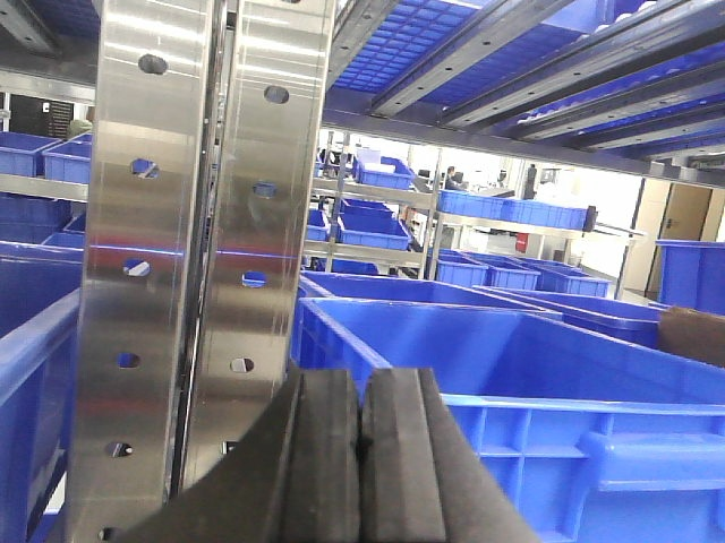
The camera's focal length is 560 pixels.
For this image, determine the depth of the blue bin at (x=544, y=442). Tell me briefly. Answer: 32.7 cm.
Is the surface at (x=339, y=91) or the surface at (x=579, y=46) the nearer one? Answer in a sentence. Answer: The surface at (x=579, y=46) is nearer the lens.
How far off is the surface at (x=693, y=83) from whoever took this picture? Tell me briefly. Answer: Looks like 78.2 cm.
